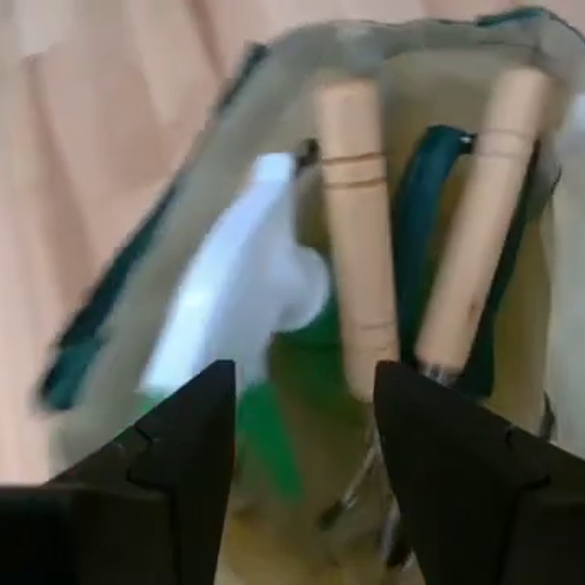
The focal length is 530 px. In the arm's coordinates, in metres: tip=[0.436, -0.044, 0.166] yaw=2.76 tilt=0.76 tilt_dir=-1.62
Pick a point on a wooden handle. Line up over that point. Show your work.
Wooden handle: pixel (348, 98)
Going straight down, the gripper lands at: (354, 427)
Error right in the image ≈ 0.011 m
Error up in the image ≈ 0.085 m
Image right, in the arm's axes = (cos(yaw), sin(yaw)) = (cos(2.76), sin(2.76)) = (-0.928, 0.372)
Image up, in the arm's axes = (-sin(yaw), cos(yaw)) = (-0.372, -0.928)
Move = error right * image right + error up * image up = 0.011 * (-0.928, 0.372) + 0.085 * (-0.372, -0.928) = (-0.042, -0.075) m
New position = tip + move = (0.436, -0.044) + (-0.042, -0.075) = (0.394, -0.119) m
Distance to move = sqrt((-0.042)^2 + (-0.075)^2) = 0.086 m
Lined up before moving (within 0.02 m)? 0.086 >= 0.02, so no
